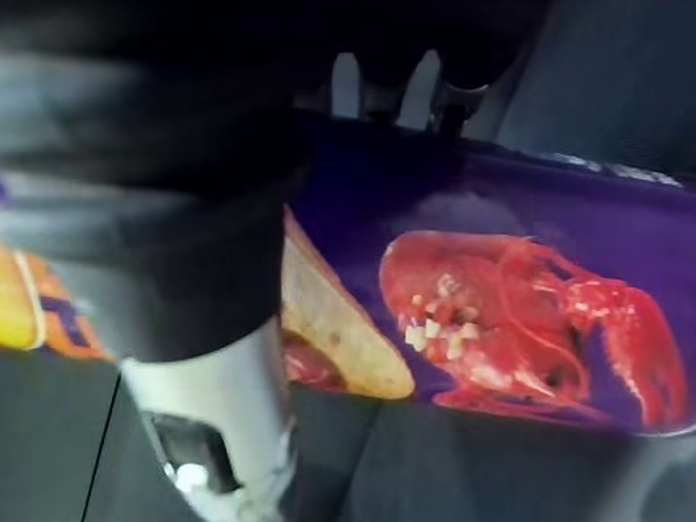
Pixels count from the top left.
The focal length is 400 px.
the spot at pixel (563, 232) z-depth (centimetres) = 9.0
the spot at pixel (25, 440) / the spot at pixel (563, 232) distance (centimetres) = 36.1
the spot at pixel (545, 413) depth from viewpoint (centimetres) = 10.0
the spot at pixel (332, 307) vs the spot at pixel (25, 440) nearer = spot at pixel (332, 307)
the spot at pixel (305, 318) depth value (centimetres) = 8.5
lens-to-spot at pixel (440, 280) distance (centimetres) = 8.8
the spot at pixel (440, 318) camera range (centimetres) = 9.1
